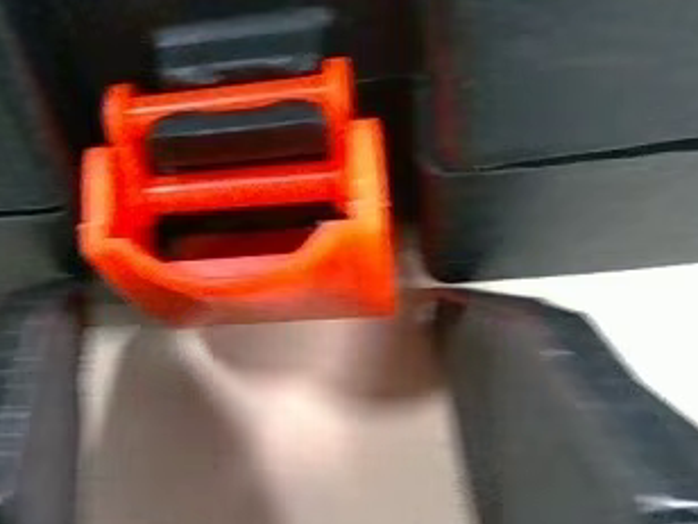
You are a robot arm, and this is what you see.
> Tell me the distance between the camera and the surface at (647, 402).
8.0cm
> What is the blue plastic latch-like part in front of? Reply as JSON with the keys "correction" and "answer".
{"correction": "The latch-like part is orange, not blue.", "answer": "a dark grey or black case-like object"}
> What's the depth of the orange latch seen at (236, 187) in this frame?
8.4cm
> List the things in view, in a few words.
Orange latch-like part, dark case-like object, dark gripper jaws, pale surface
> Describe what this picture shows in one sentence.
A blurry close-up shows a bright orange plastic latch-like part against a dark grey or black case-like object, with dark gripper jaws at the lower edges and a pale surface between them.
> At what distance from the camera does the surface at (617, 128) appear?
8.0cm
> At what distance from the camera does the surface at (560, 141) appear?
8.2cm
